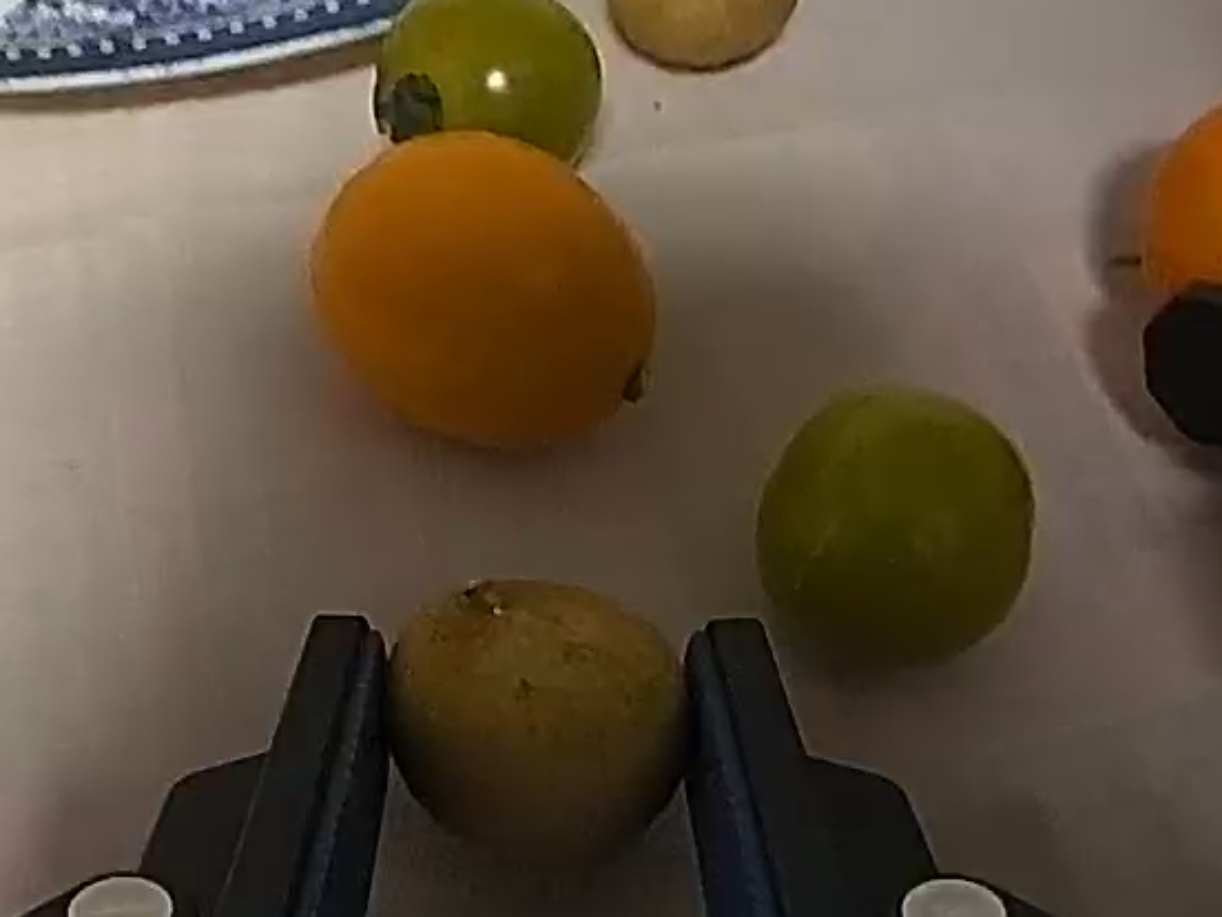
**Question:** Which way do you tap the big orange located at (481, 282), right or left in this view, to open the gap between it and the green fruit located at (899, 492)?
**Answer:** left

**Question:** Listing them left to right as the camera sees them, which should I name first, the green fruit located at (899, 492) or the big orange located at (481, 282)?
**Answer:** the big orange

